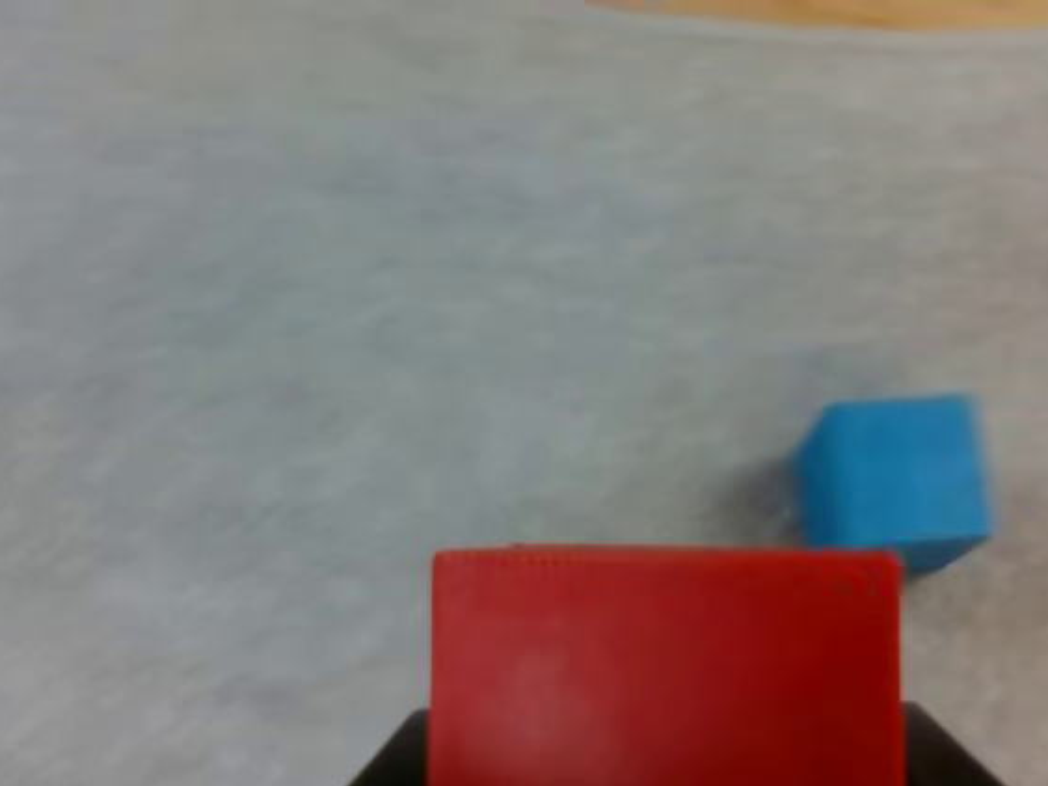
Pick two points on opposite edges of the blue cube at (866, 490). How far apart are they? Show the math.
Real span ~ 5.4 cm
Endpoints: (796, 496), (985, 481)
Span in pixels = sqrt((985 - 796)**2 + (496 - 481)**2) = 190 px
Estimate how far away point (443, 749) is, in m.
0.09
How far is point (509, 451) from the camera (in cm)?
32.7
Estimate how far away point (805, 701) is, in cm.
9.1
